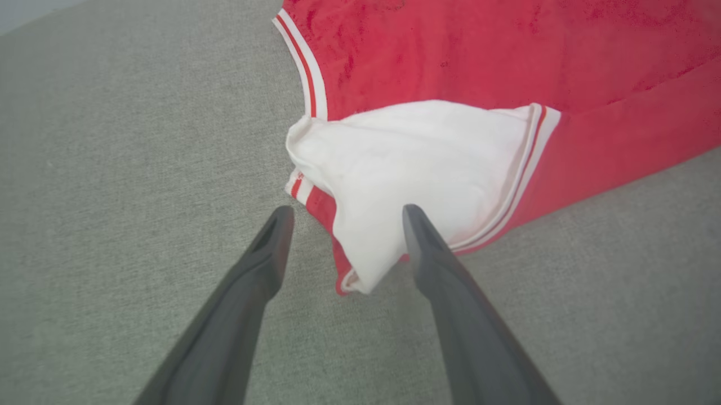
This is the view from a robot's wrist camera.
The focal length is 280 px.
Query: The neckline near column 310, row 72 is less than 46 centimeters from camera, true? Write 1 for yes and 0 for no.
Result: 1
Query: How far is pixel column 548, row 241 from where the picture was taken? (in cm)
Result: 15.4 centimeters.
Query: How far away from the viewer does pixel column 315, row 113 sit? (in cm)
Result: 17.9 centimeters.
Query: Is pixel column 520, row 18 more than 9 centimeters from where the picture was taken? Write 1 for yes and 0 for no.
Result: 1
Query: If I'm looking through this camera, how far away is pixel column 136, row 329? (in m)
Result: 0.140 meters.
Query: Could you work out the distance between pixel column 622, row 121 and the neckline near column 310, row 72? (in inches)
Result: 8.0 inches.
